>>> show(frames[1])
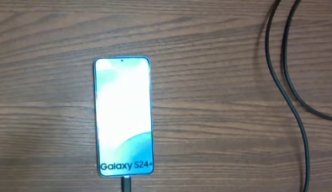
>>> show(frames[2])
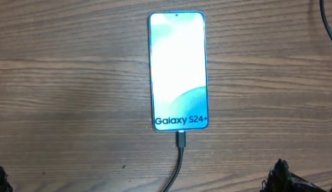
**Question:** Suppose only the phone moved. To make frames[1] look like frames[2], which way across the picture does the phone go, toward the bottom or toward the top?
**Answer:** toward the top

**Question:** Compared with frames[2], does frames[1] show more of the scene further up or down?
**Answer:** up

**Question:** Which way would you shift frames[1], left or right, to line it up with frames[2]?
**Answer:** right

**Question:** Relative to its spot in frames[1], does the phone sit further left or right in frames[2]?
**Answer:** right

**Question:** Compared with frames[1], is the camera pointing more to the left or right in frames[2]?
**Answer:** left

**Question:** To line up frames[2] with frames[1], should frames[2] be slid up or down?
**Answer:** down

